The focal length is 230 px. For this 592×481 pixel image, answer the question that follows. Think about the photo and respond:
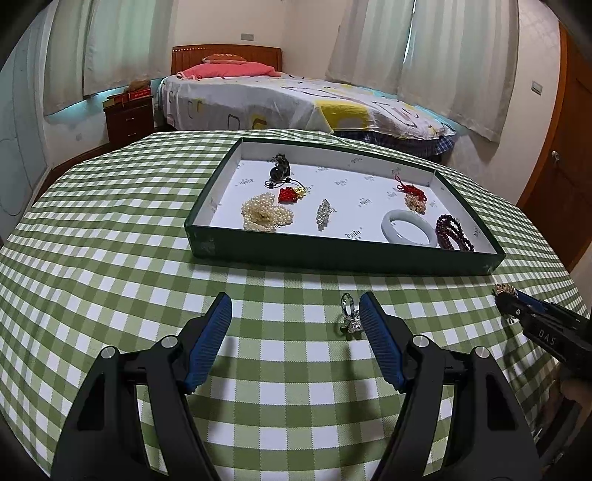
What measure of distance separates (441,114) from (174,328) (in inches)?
73.72

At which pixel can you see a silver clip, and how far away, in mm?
[324, 211], 239 mm

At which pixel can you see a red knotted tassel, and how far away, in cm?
[409,188], 31.3 cm

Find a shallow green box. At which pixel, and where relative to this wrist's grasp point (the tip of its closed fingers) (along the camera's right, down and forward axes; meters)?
[333,255], offset (0.029, -0.022, 0.044)

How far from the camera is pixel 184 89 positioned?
1132 mm

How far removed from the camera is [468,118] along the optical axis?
112.7 centimetres

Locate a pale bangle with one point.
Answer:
(409,228)

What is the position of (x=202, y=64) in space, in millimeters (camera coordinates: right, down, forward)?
(-879, -1634, 1539)

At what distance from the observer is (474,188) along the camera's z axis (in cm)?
43.3

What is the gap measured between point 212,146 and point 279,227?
24.9 centimetres

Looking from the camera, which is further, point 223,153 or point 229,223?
point 223,153

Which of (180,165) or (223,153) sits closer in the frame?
(180,165)

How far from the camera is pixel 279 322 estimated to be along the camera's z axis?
14.7cm

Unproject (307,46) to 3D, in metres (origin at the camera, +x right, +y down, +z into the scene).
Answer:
(0.121, -2.161, 1.878)

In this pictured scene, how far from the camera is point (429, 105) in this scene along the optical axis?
4.232ft

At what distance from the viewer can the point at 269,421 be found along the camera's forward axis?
97 millimetres

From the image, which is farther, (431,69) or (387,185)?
(431,69)

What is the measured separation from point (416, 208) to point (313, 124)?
37.7 cm

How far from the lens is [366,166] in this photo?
336mm

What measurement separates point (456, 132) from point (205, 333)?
1.925 m

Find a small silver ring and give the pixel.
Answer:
(350,313)

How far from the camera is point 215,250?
6.81 inches

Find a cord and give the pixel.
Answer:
(279, 170)
